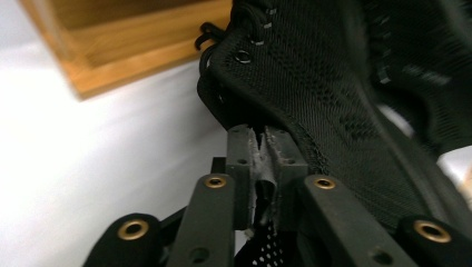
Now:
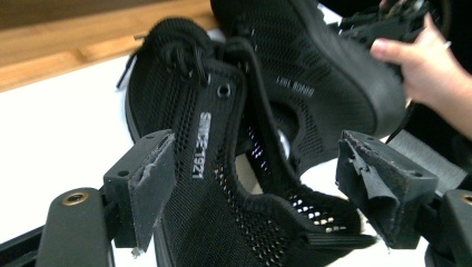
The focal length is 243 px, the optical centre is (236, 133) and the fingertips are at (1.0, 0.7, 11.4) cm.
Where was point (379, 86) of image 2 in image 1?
out of view
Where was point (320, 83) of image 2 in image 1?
[458, 73]
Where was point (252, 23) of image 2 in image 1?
[383, 12]
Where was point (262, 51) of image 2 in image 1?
[392, 39]
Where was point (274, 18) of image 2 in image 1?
[410, 6]
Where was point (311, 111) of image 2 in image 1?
[443, 99]
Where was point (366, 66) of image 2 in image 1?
out of view
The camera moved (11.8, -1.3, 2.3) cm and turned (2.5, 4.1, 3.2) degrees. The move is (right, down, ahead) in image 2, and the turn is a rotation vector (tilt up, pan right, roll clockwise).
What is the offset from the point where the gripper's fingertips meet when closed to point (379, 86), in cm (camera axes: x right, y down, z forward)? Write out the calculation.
In image 1: out of view, so can't triangulate
Depth by eye ≈ 22.4 cm
Right of the camera = (x − centre x) × depth ÷ focal length = (379 − 236) × 22.4 ÷ 243 = 13.2 cm
Down from the camera = (y − centre y) × depth ÷ focal length = (86 − 133) × 22.4 ÷ 243 = -4.3 cm
Offset = (right, down, depth) − fingertips = (13.2, -4.3, 22.4) − (1.0, 0.7, 11.4) = (12.2, -5.0, 11.0) cm
Would the fingertips close on that exact spot? no
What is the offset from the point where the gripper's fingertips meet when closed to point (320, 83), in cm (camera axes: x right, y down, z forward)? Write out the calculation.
In image 1: (458, 73)
Lens distortion: small
Corrected for the turn = (458, 73) rotated by (-2.5, -4.1, -3.2) degrees = (423, 76)
Disparity in x = 423 − 320 = 103 px
Pixels from centre = 423 − 236 = 187 px
Depth = (focal length × move right − pixels from centre × move ahead) ÷ disparity = (243 × 11.8 − 187 × 2.3) ÷ 103 = (2867.4 − 430.1) ÷ 103 = 2437.3 ÷ 103 = 23.7 cm
Right of the camera = (x − centre x) × depth ÷ focal length = (320 − 236) × 23.7 ÷ 243 = 8.2 cm
Down from the camera = (y − centre y) × depth ÷ focal length = (83 − 133) × 23.7 ÷ 243 = -4.9 cm
Offset = (right, down, depth) − fingertips = (8.2, -4.9, 23.7) − (1.0, 0.7, 11.4) = (7.2, -5.6, 12.3) cm
Would the fingertips close on that exact spot? no
